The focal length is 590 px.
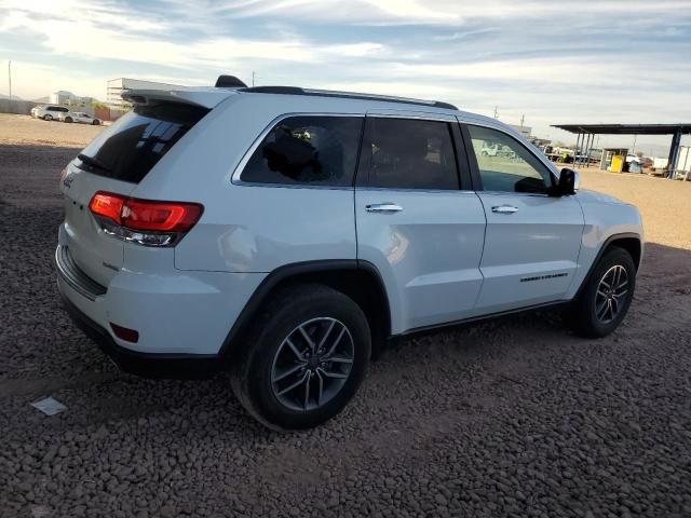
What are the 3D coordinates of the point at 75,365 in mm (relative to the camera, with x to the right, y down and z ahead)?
(-1755, 690, 3854)

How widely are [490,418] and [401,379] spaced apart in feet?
2.34

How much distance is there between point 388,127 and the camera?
359 cm

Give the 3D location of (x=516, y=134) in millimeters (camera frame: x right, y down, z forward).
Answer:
(1275, -929, 4426)

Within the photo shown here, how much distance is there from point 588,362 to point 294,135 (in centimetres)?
305

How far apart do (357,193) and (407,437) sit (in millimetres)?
1409

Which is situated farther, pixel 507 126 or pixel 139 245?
pixel 507 126

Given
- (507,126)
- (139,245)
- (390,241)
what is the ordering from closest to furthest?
(139,245)
(390,241)
(507,126)

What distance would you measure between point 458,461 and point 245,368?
1.23 meters

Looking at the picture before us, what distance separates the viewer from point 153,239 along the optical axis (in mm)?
2729

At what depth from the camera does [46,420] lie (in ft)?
10.5

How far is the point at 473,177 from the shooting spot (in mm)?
3980

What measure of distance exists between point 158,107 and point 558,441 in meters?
2.95

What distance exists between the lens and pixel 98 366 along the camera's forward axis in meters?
3.86

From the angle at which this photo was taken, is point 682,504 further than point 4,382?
No

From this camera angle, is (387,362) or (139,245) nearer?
(139,245)

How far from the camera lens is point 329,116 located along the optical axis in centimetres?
333

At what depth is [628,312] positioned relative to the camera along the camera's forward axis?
20.1 feet

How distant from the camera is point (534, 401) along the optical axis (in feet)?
12.9

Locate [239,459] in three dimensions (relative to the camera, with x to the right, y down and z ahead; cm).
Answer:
(-54, 103, 304)

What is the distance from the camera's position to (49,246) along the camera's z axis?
21.4ft

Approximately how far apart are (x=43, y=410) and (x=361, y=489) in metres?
1.82

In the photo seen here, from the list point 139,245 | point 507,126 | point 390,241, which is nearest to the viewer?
point 139,245
